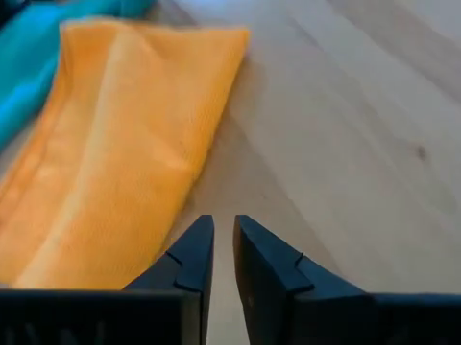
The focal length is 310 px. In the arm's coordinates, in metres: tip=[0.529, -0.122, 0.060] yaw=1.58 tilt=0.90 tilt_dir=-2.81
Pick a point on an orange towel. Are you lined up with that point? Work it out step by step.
Orange towel: at (75, 219)
Going straight down, the gripper lands at: (258, 261)
Error right in the image: about -0.092 m
Error up in the image: about 0.023 m
Image right, in the arm's axes = (cos(yaw), sin(yaw)) = (cos(1.58), sin(1.58)) = (-0.009, 1.000)
Image up, in the arm's axes = (-sin(yaw), cos(yaw)) = (-1.000, -0.009)
Move = error right * image right + error up * image up = -0.092 * (-0.009, 1.000) + 0.023 * (-1.000, -0.009) = (-0.022, -0.092) m
Target = tip + move = (0.529, -0.122) + (-0.022, -0.092) = (0.507, -0.214) m
Length of the move = sqrt((-0.022)^2 + (-0.092)^2) = 0.095 m
Lined up (within 0.02 m)? 0.095 >= 0.02, so no
